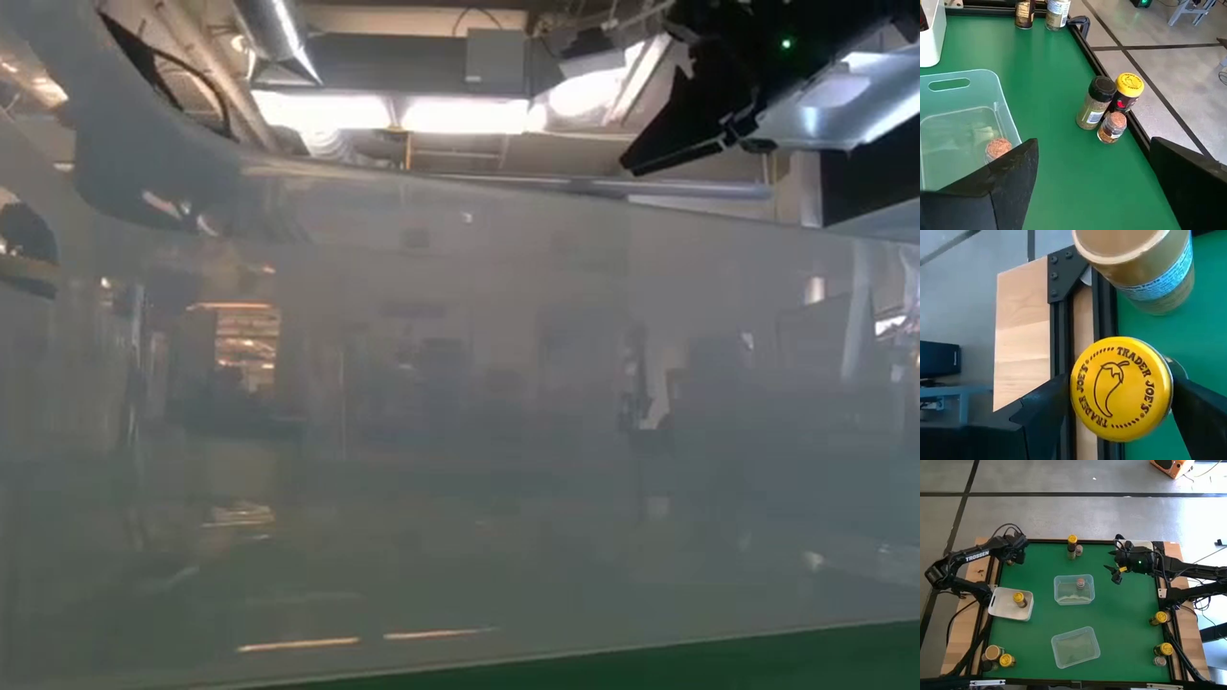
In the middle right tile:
[request] Would the white-and-blue label @ x=1160, y=284 remain out ahead of the end effector after it moves 1 inch forward? Yes or no?
[reply] Yes
[request] Is the gripper lined up with the white-and-blue label @ x=1160, y=284 to within 1.6 inches? Yes or no?
[reply] No
